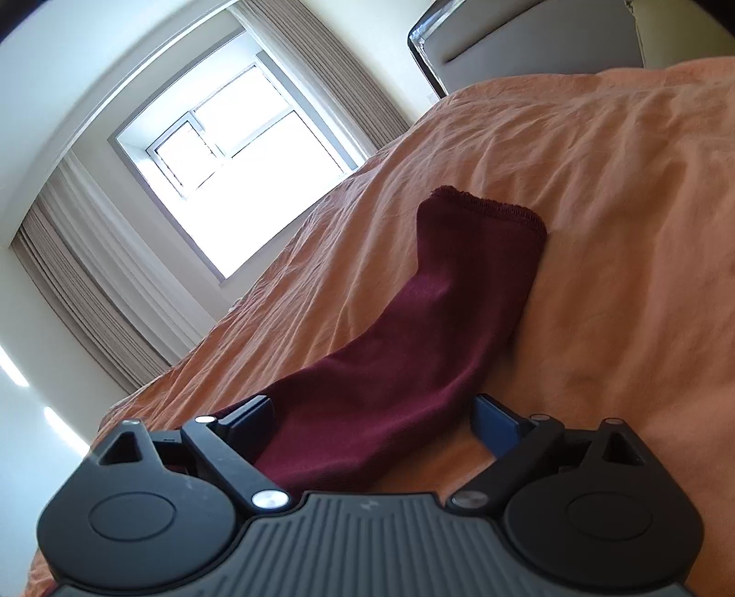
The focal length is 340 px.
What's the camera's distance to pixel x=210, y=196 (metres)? 2.806 metres
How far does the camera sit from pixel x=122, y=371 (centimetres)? 233.1 centimetres
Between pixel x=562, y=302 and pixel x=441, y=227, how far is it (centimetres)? 7.3 centimetres
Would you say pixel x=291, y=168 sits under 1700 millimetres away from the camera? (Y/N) N
